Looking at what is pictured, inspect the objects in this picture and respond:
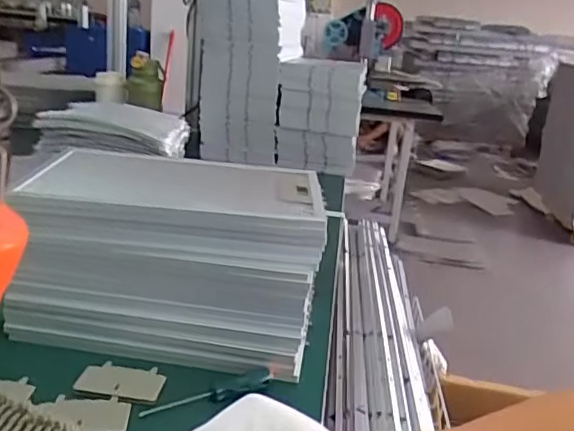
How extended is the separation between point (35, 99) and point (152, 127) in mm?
660

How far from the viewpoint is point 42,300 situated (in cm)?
63.6

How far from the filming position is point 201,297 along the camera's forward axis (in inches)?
24.06

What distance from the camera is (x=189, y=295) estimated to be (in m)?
0.612

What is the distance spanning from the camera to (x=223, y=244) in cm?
59.8

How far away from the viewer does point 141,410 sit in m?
0.558

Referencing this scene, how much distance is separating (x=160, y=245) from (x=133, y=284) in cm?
5.8

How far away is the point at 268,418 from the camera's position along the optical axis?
0.255 metres

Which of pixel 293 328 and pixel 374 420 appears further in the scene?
pixel 374 420

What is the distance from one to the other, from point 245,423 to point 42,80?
2547 millimetres

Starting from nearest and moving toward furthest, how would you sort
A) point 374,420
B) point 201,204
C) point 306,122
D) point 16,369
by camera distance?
point 16,369 < point 374,420 < point 201,204 < point 306,122

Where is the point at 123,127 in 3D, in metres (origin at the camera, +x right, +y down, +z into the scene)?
(-0.402, -0.217, 1.396)

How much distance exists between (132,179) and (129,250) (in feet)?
0.777

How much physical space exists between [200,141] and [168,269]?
95.2cm

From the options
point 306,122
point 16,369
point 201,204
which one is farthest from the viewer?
point 306,122

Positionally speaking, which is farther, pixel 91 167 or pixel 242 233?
pixel 91 167

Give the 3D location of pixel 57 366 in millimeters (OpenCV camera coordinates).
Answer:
(-266, 176, 659)

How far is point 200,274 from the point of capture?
1.973 feet

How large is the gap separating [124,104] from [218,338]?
1.096 metres

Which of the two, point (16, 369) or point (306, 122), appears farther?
point (306, 122)

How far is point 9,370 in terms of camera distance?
0.664 meters

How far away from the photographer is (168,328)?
0.625 m

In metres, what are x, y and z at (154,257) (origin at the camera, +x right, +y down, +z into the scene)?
(-0.142, 0.045, 0.606)
